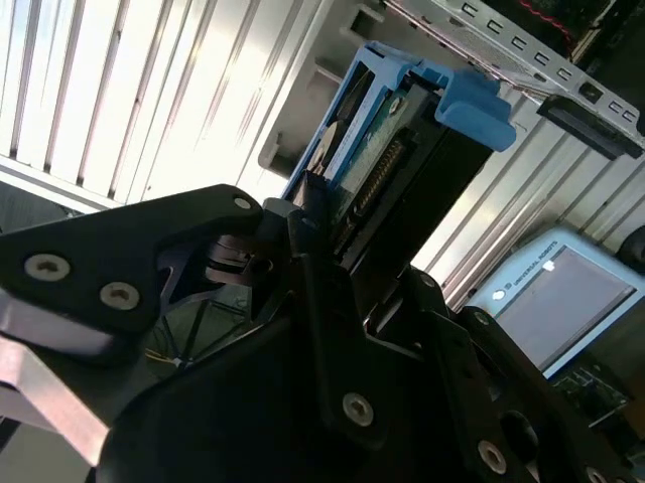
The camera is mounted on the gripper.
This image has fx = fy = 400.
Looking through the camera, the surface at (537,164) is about 20.2in away.
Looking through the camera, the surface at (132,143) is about 19.2in away.
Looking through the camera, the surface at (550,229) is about 20.7in away.
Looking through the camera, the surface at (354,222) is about 4.6in away.
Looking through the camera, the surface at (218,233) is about 3.9in away.
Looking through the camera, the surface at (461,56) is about 17.2in away.
